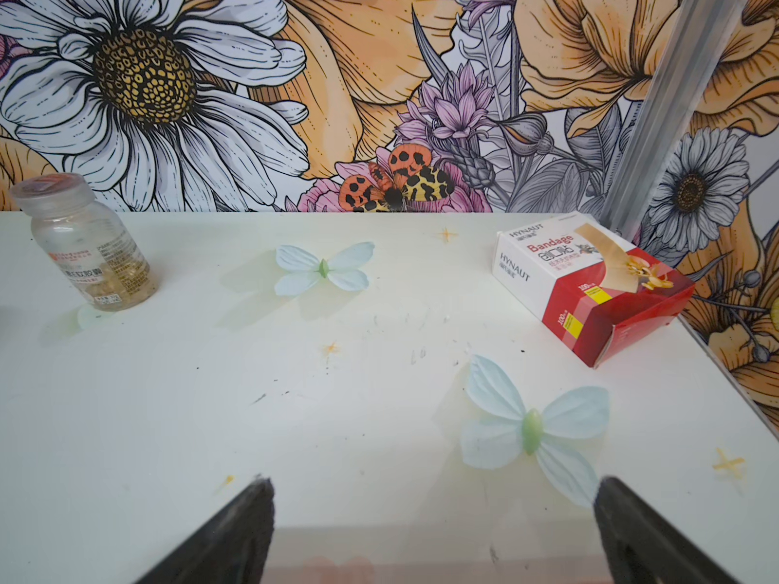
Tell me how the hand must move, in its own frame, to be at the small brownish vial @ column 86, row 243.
Left: 10.5 in; up: 0.6 in; forward: 7.0 in

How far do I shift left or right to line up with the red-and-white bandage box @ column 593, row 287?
Right: 4.8 in

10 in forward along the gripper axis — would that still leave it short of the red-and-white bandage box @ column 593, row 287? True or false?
False

